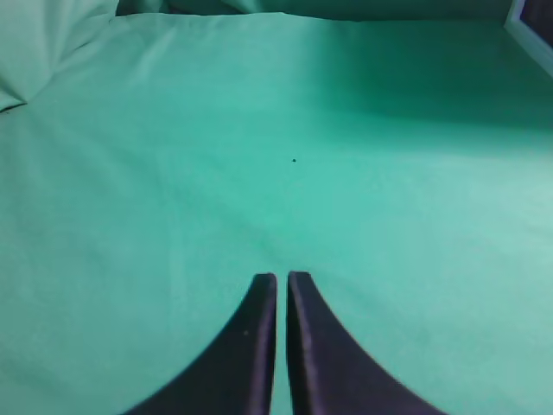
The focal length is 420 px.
Along the optical axis, what's the offset from the spot at pixel <189, 264> to the spot at pixel <283, 94>?
20 centimeters
Could you estimate how far the spot at pixel <8, 392> is from the camera?
22 centimeters
Need depth of the spot at pixel <500, 387> from the camera.
23 centimeters
From the camera, how far is the spot at pixel <463, 386>?
23 centimeters
